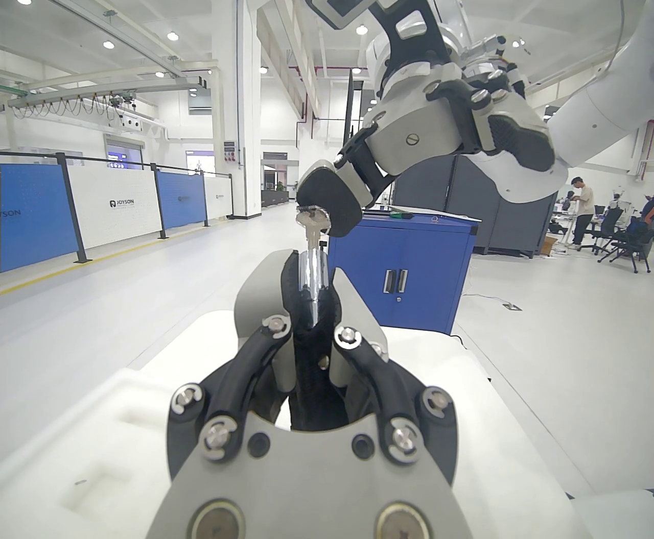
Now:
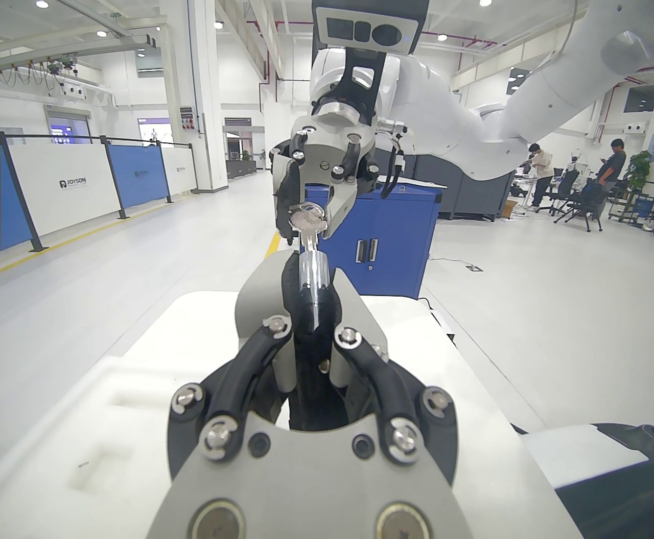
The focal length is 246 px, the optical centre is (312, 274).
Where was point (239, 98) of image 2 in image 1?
[278, 135]
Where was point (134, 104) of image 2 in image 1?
[183, 138]
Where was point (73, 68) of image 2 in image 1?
[132, 103]
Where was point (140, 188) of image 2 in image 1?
[182, 211]
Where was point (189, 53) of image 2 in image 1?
[235, 94]
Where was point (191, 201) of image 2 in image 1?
[226, 226]
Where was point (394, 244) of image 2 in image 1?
[425, 275]
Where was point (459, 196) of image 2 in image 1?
[494, 230]
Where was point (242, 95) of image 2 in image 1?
[281, 132]
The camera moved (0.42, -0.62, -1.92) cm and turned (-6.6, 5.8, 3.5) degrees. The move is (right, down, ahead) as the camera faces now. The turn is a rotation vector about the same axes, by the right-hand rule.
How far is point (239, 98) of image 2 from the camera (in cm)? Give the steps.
In image 1: (278, 135)
Lens distortion: small
Corrected for the turn = (278, 135) rotated by (6.6, -5.8, -3.5) degrees = (238, 95)
Disparity in y = 95 - 98 = -3 px, too small to triangulate
Depth ≈ 621.1 cm
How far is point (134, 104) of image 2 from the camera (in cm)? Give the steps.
In image 1: (183, 138)
Lens distortion: too large to triangulate
Depth ≈ 526.3 cm
